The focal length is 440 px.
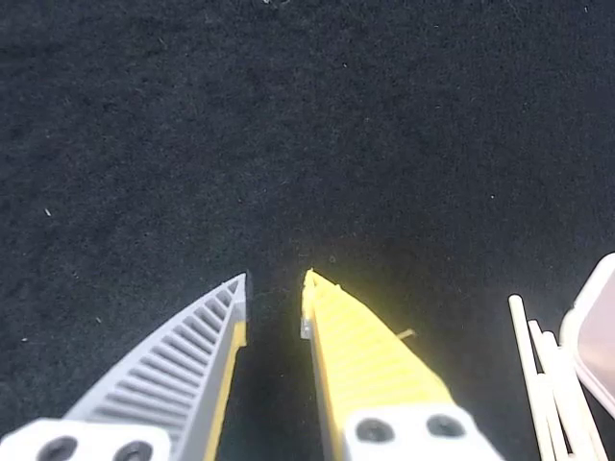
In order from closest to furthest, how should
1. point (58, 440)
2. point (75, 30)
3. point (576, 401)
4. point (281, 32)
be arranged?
point (58, 440)
point (75, 30)
point (281, 32)
point (576, 401)

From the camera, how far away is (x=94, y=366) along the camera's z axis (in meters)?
0.150

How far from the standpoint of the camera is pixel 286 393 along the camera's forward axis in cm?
17.0

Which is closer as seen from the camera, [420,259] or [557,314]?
[420,259]

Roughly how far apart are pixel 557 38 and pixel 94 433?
0.928 ft

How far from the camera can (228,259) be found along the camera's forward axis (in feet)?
0.554

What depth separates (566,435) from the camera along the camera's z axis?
0.210 meters

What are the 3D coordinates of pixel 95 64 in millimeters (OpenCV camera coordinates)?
(-75, -59, 163)

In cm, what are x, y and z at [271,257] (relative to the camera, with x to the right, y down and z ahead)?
(-1.0, 1.3, 17.4)

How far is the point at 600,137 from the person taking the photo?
24.3 cm

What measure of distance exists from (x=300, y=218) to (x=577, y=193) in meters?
0.156

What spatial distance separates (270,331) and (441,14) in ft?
0.573

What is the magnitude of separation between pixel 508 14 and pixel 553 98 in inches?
2.00

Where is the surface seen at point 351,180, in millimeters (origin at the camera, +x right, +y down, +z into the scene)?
(24, -19, 190)

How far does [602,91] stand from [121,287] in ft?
0.894

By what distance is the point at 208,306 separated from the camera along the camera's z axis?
123mm

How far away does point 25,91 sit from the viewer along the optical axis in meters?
0.155

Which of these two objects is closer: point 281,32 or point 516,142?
point 281,32

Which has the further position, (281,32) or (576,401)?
(576,401)

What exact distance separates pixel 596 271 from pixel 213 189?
0.662 ft

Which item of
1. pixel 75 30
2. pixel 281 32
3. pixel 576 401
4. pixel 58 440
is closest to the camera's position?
pixel 58 440

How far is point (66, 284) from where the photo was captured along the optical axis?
0.151 meters

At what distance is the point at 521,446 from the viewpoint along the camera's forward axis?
0.662ft
